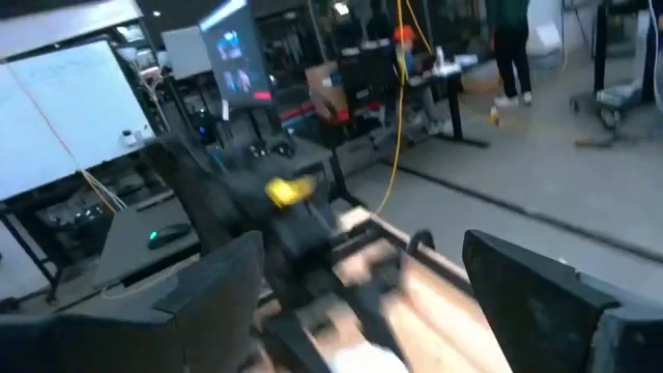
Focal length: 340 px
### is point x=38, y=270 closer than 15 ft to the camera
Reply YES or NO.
YES.

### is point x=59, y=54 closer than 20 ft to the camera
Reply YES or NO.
YES.

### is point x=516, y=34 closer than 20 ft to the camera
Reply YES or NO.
YES.

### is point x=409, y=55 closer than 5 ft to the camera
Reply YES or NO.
NO.

